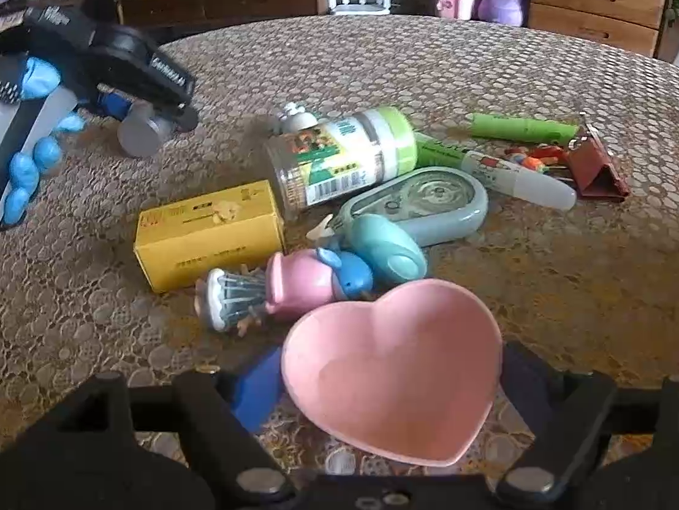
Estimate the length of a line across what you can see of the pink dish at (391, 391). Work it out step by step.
True size ≈ 6.4 cm
Edge pixels: (288, 334), (496, 392)
Apparent size = √((496 - 288)² + (392 - 334)²) = 216 px
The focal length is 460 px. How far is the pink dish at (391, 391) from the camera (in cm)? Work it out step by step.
Distance from the camera = focal length × true size / apparent size = 460 × 6.4 / 216 = 13.6 cm
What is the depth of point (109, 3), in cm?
177.3
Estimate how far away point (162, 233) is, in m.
0.187
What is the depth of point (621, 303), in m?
0.201
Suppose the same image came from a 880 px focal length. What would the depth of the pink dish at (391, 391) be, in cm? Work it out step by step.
Distance from the camera = focal length × true size / apparent size = 880 × 6.4 / 216 = 26.1 cm
